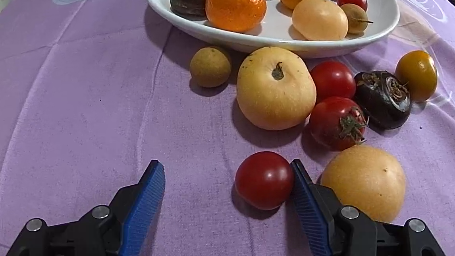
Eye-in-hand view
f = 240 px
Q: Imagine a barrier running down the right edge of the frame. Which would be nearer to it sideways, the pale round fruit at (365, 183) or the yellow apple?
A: the pale round fruit
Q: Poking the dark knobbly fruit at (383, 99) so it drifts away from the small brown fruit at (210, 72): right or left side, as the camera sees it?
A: left
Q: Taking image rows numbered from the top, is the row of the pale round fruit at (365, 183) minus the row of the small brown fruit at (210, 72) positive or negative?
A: positive
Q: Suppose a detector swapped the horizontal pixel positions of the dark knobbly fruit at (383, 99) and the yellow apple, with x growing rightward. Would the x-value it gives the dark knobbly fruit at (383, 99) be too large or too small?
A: too small
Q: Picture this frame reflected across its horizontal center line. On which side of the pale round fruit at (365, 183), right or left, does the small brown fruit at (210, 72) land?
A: left
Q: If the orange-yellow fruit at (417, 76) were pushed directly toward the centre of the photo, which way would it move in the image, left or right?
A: left
